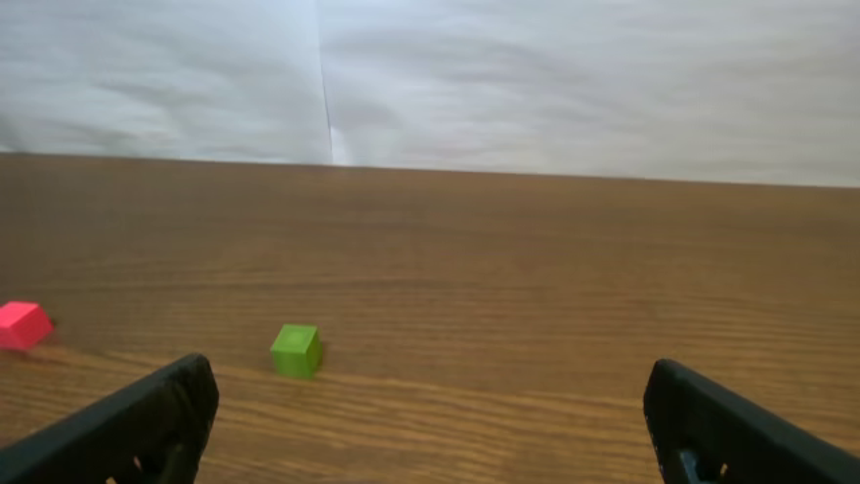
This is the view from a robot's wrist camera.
Question: If this photo were flipped horizontally, which side would the green cube at (297,351) be on, right or left?
Options: left | right
Answer: right

Question: After a horizontal mirror of the image, is the pink cube at (22,324) found to the left or right of the green cube at (297,351)?
Options: right | left
Answer: right

